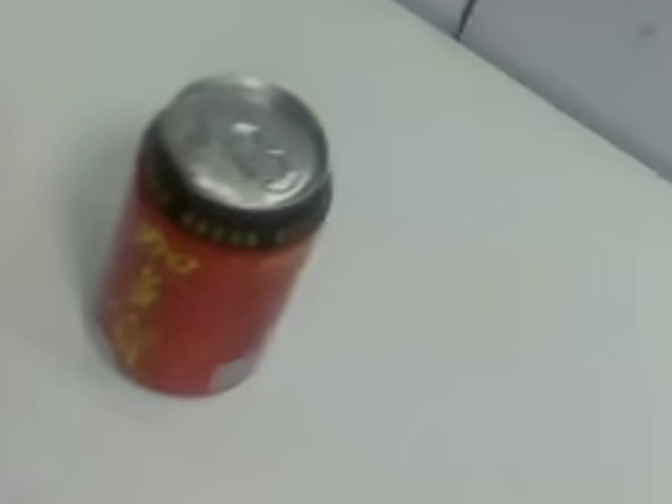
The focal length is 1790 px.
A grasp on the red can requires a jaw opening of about 0.060m.
